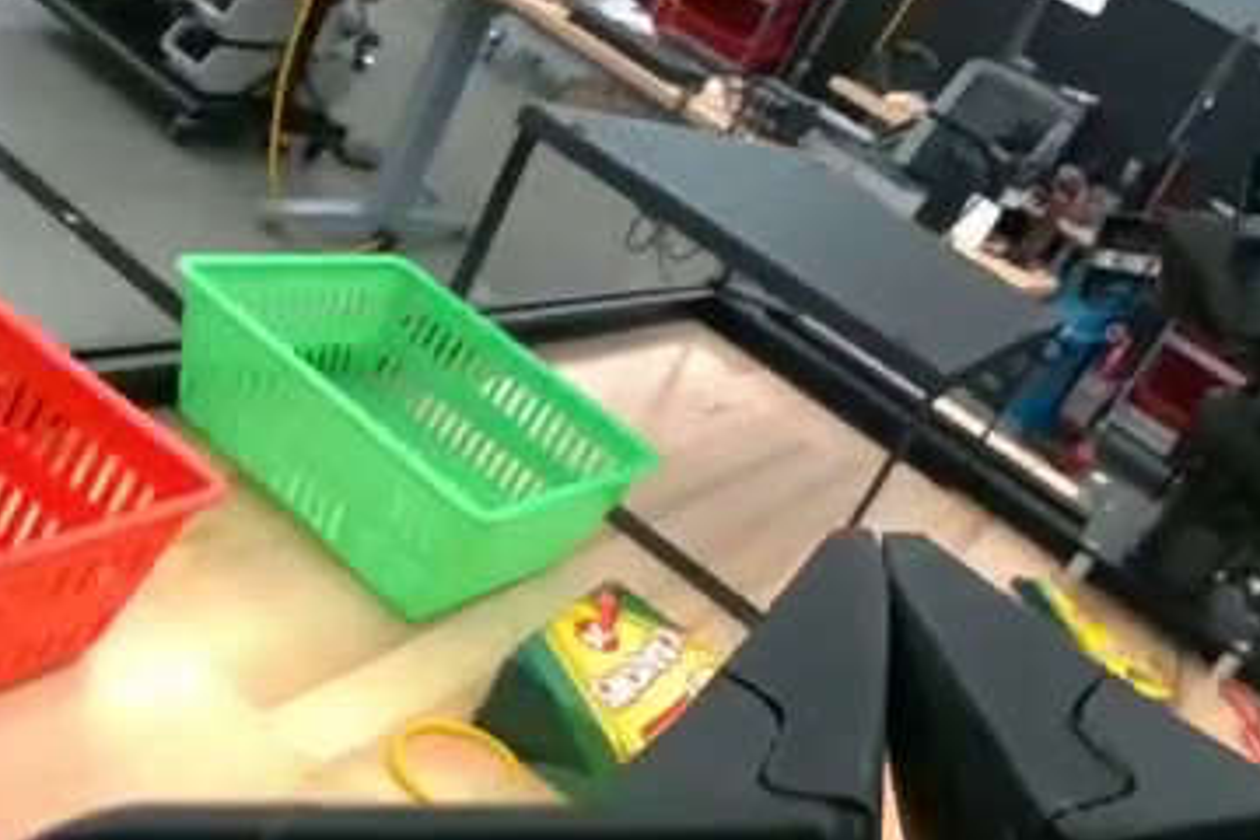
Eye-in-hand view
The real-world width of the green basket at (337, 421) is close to 158mm.
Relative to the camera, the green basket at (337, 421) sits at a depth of 356mm.
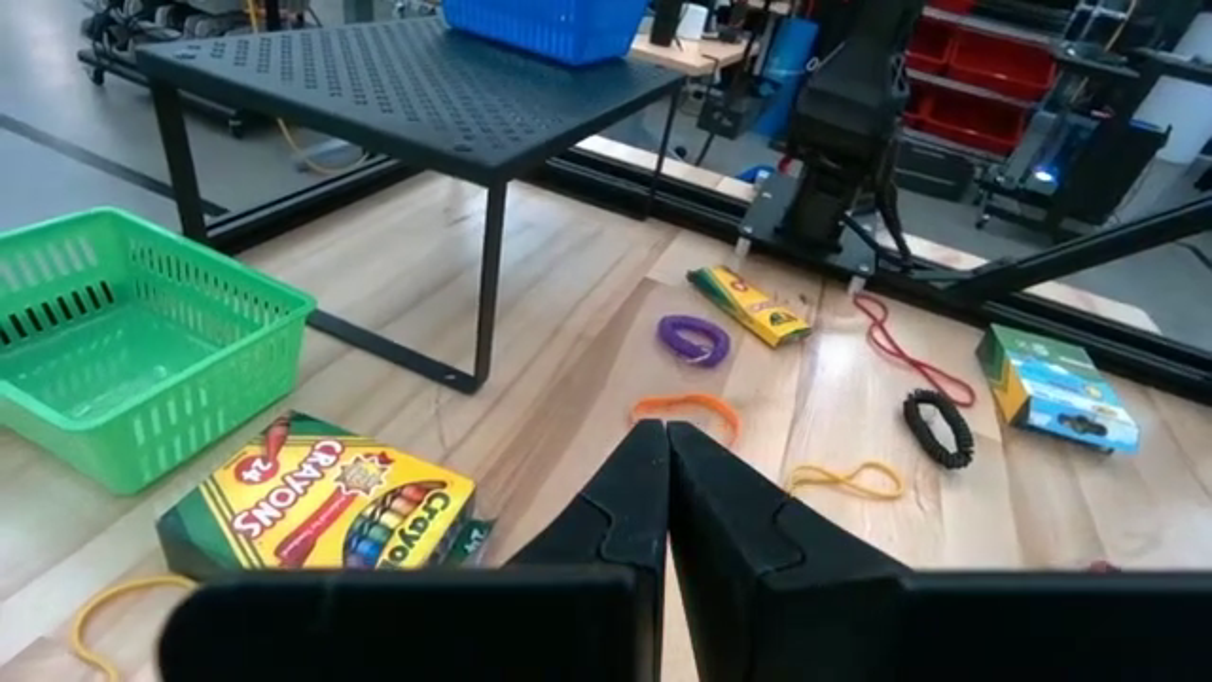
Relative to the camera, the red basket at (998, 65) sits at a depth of 3311mm.
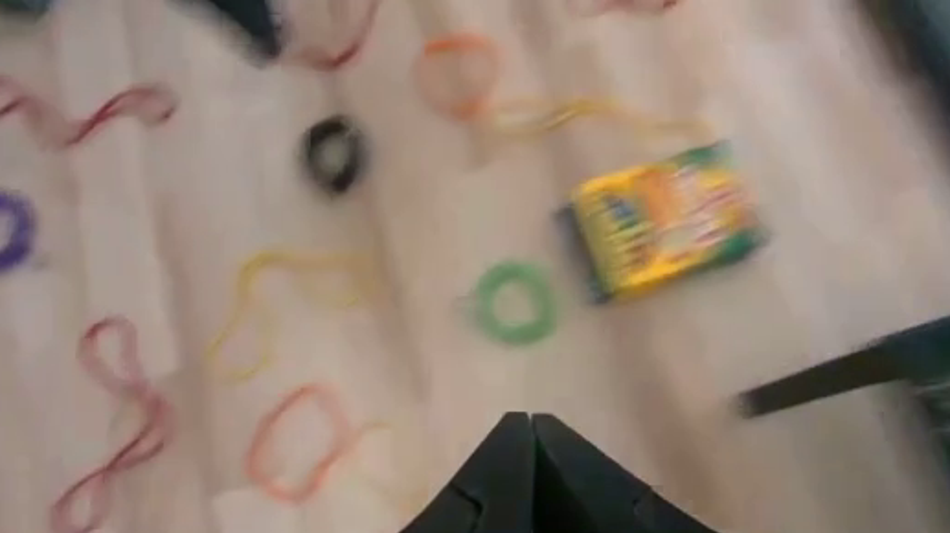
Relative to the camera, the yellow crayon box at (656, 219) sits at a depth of 356mm.
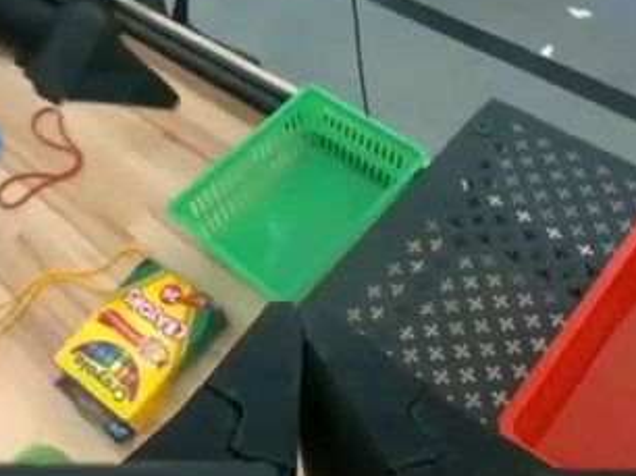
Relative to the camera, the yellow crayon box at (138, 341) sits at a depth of 446mm.
